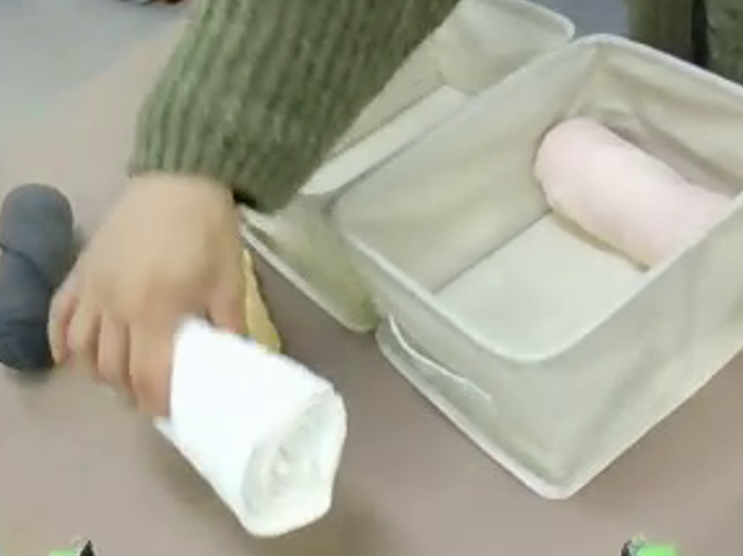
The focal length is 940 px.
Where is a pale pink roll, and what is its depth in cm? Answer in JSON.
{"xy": [607, 187], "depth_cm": 69.2}
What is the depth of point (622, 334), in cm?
53.3
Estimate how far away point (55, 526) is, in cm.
70.8
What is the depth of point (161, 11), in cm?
330.3
